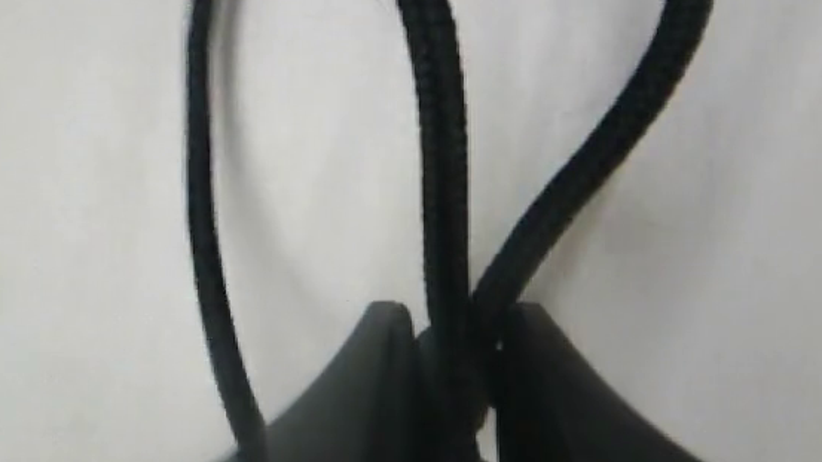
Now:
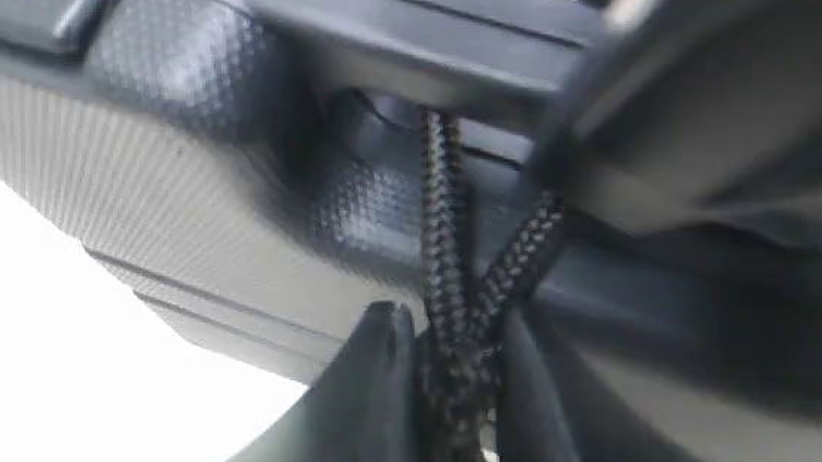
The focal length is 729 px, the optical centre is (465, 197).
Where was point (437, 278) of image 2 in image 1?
moved
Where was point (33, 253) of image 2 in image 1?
out of view
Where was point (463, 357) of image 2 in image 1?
moved
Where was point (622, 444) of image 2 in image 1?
on the gripper
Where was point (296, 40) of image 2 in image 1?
out of view
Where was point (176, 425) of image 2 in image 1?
out of view
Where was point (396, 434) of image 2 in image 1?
on the gripper
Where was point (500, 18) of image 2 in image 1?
out of view
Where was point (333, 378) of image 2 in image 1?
on the gripper
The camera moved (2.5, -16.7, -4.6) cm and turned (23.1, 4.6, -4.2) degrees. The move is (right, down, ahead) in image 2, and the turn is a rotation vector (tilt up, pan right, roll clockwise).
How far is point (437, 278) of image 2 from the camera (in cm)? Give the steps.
In image 1: it moved, so can't triangulate
Depth ~ 11.7 cm
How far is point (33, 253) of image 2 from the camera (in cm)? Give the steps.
In image 1: out of view, so can't triangulate
Depth ~ 33.2 cm
